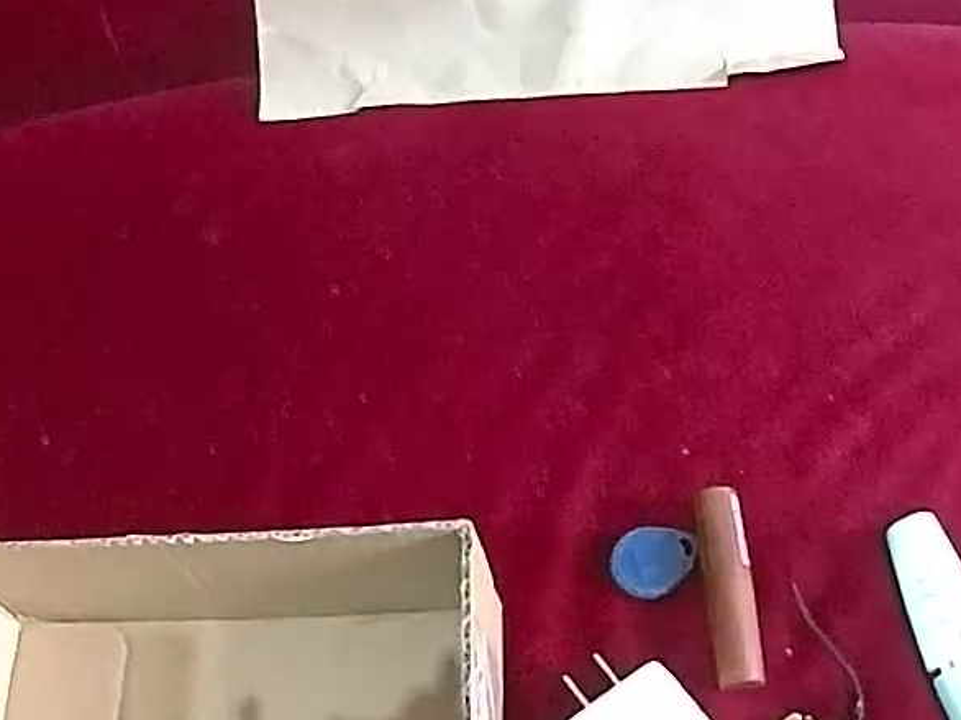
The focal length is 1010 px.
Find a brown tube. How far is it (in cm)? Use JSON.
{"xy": [715, 517], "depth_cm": 34.8}
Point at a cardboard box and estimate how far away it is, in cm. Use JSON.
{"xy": [323, 673], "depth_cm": 34.1}
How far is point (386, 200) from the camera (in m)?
0.459
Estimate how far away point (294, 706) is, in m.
0.334
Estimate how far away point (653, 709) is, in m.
0.313
